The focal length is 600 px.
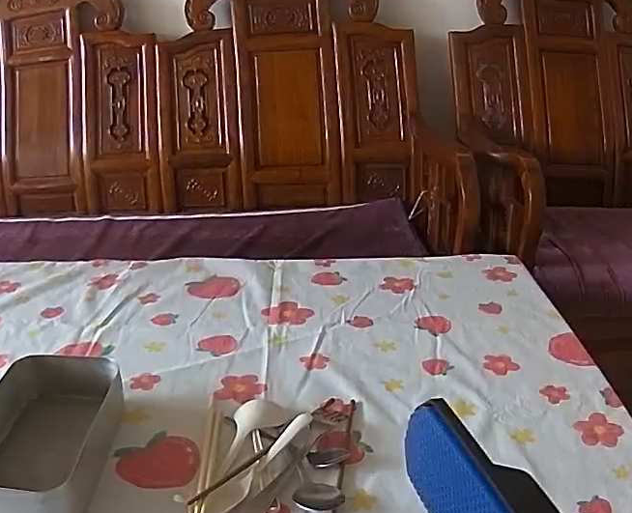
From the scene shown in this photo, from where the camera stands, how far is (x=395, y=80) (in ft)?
5.00

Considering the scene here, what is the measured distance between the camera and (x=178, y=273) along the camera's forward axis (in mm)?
909

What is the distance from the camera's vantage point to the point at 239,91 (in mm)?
1524

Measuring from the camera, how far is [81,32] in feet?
4.90

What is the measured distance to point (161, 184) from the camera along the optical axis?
5.119 feet

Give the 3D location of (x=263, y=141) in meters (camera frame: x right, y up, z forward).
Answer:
(-0.134, 0.302, 1.547)

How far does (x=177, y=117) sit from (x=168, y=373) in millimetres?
1041

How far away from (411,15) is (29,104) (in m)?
1.11

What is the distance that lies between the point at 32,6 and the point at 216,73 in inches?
23.25

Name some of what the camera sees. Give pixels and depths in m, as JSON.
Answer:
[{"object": "empty grey metal tin", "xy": [36, 443], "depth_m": 0.522}]

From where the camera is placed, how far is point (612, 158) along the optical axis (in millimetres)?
1529

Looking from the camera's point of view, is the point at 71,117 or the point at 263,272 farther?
the point at 71,117

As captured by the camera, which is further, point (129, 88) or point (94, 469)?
point (129, 88)

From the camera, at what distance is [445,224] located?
3.914ft

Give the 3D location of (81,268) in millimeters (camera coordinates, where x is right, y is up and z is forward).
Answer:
(-383, -20, 927)

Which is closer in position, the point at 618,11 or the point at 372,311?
the point at 372,311

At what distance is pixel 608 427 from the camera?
1.819 feet

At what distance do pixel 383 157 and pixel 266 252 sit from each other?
1.546 ft
